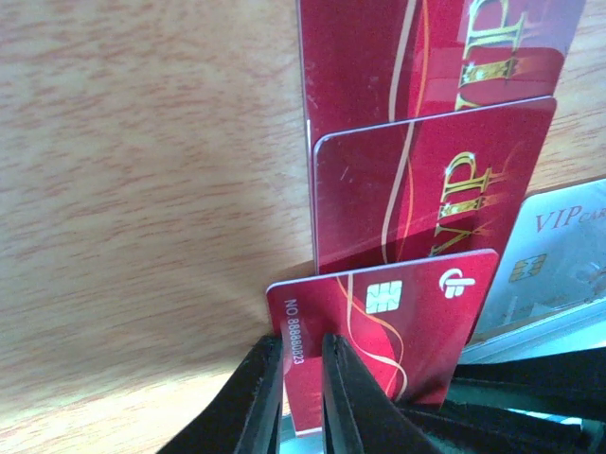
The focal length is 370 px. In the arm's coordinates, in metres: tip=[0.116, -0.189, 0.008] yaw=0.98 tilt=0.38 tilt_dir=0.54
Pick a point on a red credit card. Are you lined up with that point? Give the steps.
Red credit card: pixel (388, 323)
Where the gripper would land: (300, 350)
Error right in the image ≈ 0.023 m
Error up in the image ≈ 0.005 m
Image right, in the arm's axes = (cos(yaw), sin(yaw)) = (cos(0.98), sin(0.98)) = (0.557, 0.830)
Image up, in the arm's axes = (-sin(yaw), cos(yaw)) = (-0.830, 0.557)
Move = error right * image right + error up * image up = 0.023 * (0.557, 0.830) + 0.005 * (-0.830, 0.557) = (0.009, 0.022) m
New position = tip + move = (0.116, -0.189) + (0.009, 0.022) = (0.125, -0.167) m
Length of the move = sqrt(0.009^2 + 0.022^2) = 0.024 m
Lined up (within 0.02 m)? 0.024 >= 0.02, so no
